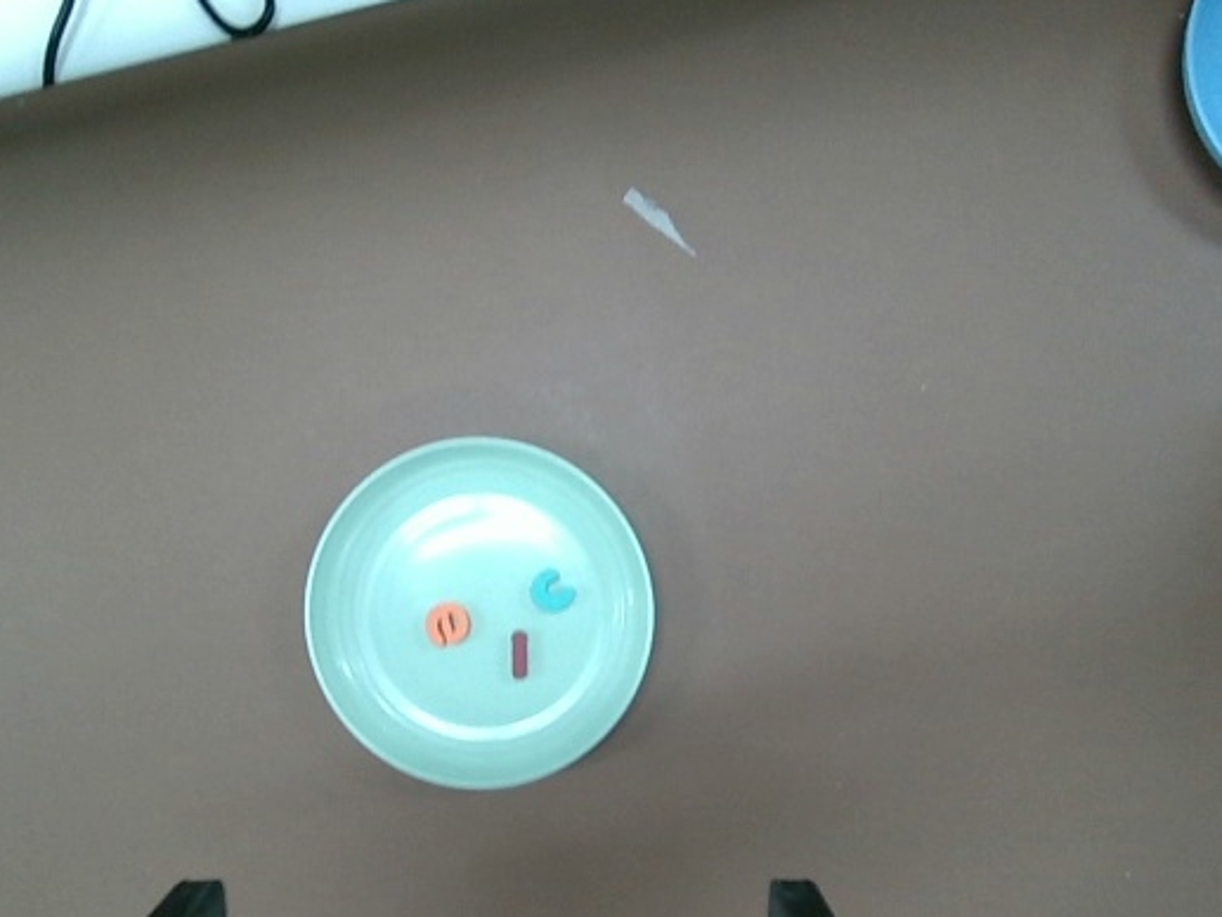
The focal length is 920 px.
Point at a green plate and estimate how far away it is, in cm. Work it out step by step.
Pixel: (481, 601)
Edges: (355, 490), (601, 736)
Size in pixels = sqrt((601 - 355)^2 + (736 - 490)^2) = 348 px
True size ≈ 19.7 cm
Depth = focal length * true size / size in pixels = 920 * 19.7 / 348 = 52.1 cm
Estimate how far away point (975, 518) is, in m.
0.534
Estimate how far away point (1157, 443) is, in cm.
53.2
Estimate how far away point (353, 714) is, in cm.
52.2
